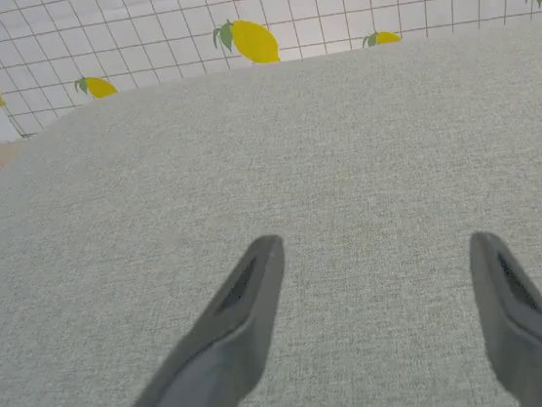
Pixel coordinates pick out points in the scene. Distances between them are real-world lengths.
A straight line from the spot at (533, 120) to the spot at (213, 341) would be twenty-four centimetres long.
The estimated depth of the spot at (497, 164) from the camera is twenty-three centimetres.
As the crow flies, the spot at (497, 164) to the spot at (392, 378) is thirteen centimetres.
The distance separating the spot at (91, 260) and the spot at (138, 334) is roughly seven centimetres.
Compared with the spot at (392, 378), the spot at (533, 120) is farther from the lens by eight centimetres.
